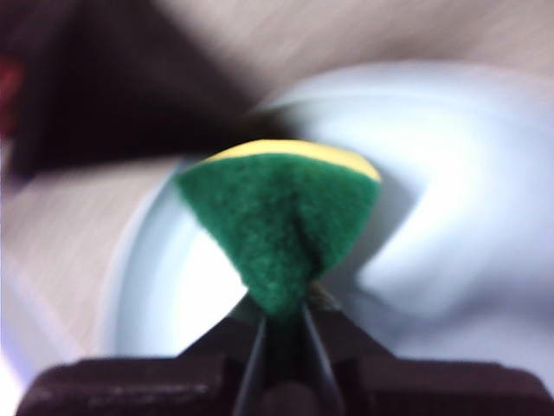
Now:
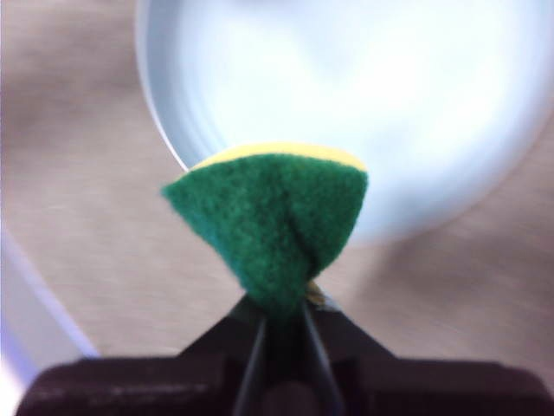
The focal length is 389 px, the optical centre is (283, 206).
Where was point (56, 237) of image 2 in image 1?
[73, 292]
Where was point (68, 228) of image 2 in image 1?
[83, 283]
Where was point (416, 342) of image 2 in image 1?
hidden
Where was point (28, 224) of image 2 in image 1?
[48, 280]
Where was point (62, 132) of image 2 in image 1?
[79, 193]
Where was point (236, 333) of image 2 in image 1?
on the gripper
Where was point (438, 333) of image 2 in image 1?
hidden
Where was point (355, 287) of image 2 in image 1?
hidden
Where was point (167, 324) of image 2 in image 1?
hidden
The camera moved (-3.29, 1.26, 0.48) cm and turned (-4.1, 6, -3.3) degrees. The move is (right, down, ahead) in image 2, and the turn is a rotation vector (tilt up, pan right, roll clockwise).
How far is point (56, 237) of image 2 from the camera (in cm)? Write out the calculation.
Same point in image 1: (73, 292)
Lens distortion: small
With the camera's turn undone = (73, 292) rotated by (4.1, -6, 3.3) degrees = (16, 254)
Shift in x = 16 - 56 = -40 px
Pixels from centre = 16 - 283 = -267 px
Depth = (focal length · move right - pixels from centre · move ahead) / shift = (389 · (-3.29) - (-267) · 0.48) / (-40) = (-1279.81 - (-128.16)) / (-40) = -1151.65 / (-40) = 28.8 cm
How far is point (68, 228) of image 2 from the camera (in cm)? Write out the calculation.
Same point in image 1: (83, 283)
Lens distortion: small
With the camera's turn undone = (83, 283) rotated by (4.1, -6, 3.3) degrees = (27, 245)
Shift in x = 27 - 68 = -41 px
Pixels from centre = 27 - 283 = -256 px
Depth = (focal length · move right - pixels from centre · move ahead) / shift = (389 · (-3.29) - (-256) · 0.48) / (-41) = (-1279.81 - (-122.88)) / (-41) = -1156.93 / (-41) = 28.2 cm
